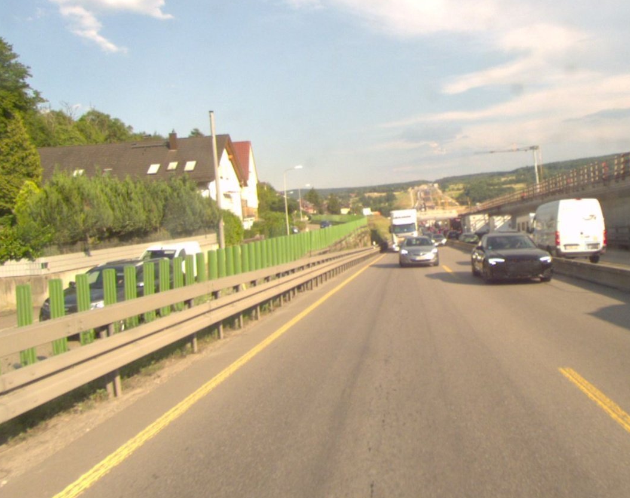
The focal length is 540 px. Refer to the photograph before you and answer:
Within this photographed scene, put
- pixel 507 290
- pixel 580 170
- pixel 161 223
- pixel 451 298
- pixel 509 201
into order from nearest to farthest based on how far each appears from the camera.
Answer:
pixel 451 298 → pixel 507 290 → pixel 161 223 → pixel 580 170 → pixel 509 201

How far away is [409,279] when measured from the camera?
19.1 m

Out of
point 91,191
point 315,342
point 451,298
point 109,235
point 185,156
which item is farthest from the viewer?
point 185,156

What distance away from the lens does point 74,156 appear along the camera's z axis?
5385cm

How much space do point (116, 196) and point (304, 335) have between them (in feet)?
57.4

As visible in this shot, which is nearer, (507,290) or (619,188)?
(507,290)

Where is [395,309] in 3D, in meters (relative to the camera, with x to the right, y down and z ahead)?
(1.84, 1.30, 11.52)

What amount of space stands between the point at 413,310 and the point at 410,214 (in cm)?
4152

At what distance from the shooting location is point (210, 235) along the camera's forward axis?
117ft

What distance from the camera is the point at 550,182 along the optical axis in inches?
2059

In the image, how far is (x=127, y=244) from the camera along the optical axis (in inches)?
1032

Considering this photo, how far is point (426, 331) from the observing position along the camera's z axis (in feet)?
28.9

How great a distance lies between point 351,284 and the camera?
17.9 m

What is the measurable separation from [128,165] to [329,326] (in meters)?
43.7

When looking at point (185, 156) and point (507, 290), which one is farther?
point (185, 156)

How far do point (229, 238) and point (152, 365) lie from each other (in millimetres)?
32143

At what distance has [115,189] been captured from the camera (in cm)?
2453

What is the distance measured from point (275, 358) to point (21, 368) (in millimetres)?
3585

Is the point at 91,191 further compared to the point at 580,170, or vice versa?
the point at 580,170

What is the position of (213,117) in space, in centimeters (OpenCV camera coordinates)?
(-603, -843, 3615)

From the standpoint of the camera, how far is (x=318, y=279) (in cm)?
1719

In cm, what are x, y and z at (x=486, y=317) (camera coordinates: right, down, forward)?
(332, 130, 998)

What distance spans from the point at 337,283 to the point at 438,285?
411 centimetres
